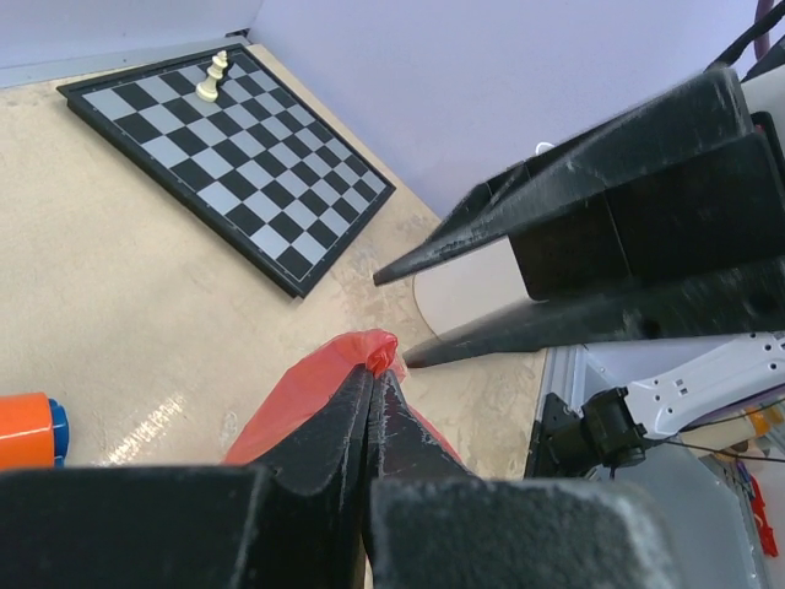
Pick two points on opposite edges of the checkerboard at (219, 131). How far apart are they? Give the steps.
Physical size: about 31.6 cm
Opposite edges: (143, 67), (349, 241)
Size in the image = sqrt((349 - 143)^2 + (241 - 67)^2) = 270 px
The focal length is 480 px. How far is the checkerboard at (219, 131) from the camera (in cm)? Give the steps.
Depth = focal length * physical size / size in the image = 480 * 31.6 / 270 = 56.2 cm
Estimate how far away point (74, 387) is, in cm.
35.5
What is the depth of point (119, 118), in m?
0.493
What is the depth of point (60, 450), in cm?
31.0
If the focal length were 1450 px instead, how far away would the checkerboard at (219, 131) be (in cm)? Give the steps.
Depth = focal length * physical size / size in the image = 1450 * 31.6 / 270 = 169.7 cm
